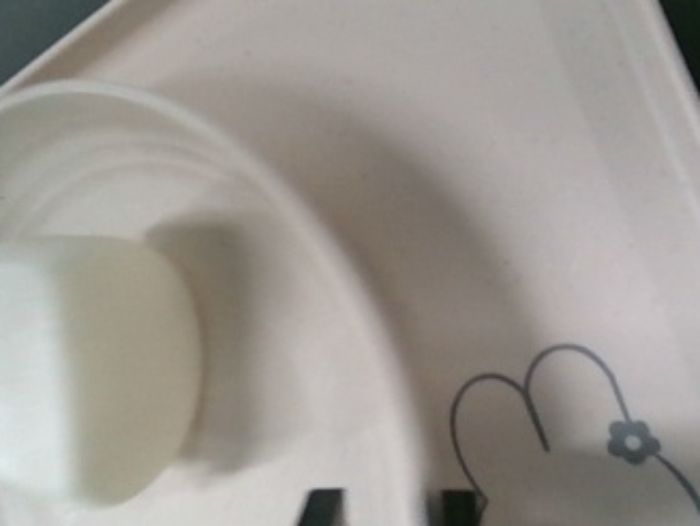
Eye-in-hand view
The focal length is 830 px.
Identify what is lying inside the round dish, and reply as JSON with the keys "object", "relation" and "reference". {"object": "smooth white bun-like item", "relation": "in", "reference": "round dish"}
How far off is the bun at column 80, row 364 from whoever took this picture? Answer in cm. 18.7cm
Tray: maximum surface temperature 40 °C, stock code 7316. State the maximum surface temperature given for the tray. The tray's maximum surface temperature is 40 °C.
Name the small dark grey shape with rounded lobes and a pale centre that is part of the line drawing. a flower
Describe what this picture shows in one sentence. A smooth white bun-like item sits in a round pale dish on a pale tray printed with a rabbit-ear outline and a flower, with two dark gripper tips at the bottom edge.
